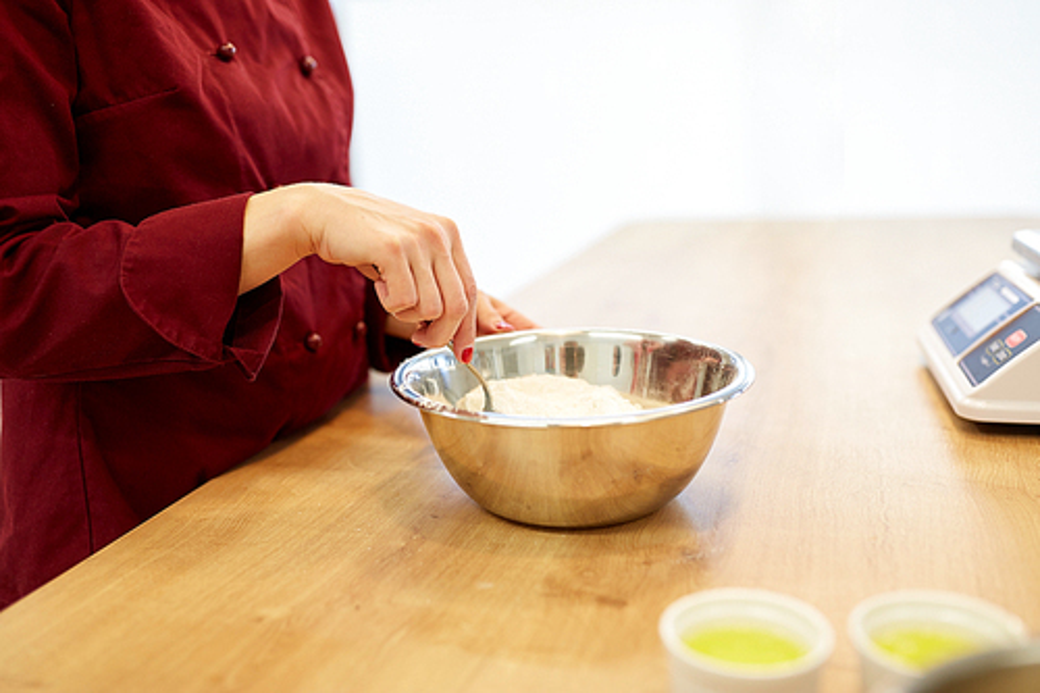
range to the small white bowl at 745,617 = 77.4 cm
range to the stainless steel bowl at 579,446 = 92.8 cm
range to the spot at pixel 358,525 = 99.8 cm
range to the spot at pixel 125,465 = 112.5 cm
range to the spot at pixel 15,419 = 115.9 cm
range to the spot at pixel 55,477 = 112.7 cm
